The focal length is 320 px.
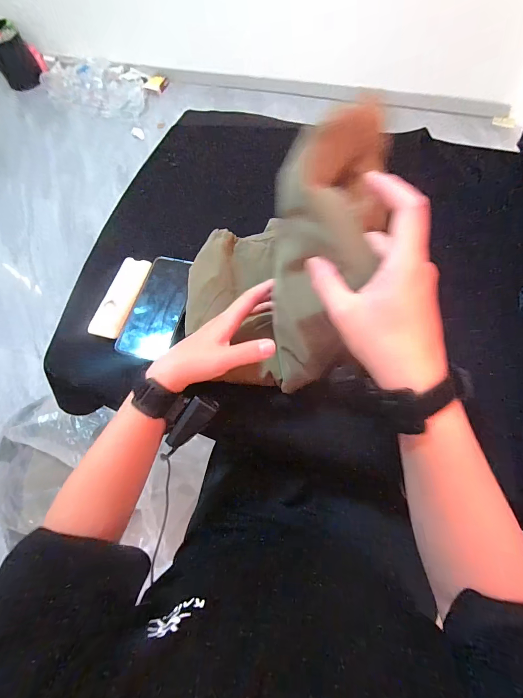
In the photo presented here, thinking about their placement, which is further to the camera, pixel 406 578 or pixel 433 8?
pixel 433 8

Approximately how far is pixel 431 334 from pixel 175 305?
34.6cm

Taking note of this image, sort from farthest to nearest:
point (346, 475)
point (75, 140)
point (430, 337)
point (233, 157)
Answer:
1. point (75, 140)
2. point (233, 157)
3. point (346, 475)
4. point (430, 337)

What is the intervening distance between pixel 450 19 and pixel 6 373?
270.0cm

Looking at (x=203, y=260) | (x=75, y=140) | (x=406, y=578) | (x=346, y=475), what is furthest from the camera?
(x=75, y=140)

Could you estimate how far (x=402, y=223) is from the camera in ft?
0.705

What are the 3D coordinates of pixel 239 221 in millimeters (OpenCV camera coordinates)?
(-46, -263, 654)

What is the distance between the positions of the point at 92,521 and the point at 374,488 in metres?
0.312

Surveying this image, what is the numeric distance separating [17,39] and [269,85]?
4.951 ft

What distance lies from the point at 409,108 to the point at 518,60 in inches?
19.10

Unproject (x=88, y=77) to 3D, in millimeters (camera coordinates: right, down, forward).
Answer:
(-1047, -1645, 1916)

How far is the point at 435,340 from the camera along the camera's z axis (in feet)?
0.770

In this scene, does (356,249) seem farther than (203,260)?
No

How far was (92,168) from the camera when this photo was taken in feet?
5.653

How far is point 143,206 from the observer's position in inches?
22.80

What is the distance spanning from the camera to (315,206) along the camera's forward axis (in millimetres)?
257

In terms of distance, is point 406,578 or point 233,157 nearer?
point 406,578

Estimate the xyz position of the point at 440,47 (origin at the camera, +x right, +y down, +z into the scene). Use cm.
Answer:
(97.2, -164.0, 171.9)

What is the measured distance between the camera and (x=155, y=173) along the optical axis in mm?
585

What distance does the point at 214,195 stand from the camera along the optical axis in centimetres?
63.4

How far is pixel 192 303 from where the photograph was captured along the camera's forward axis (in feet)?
1.445

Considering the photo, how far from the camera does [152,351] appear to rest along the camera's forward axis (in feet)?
1.426

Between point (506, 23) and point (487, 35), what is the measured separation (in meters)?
0.089
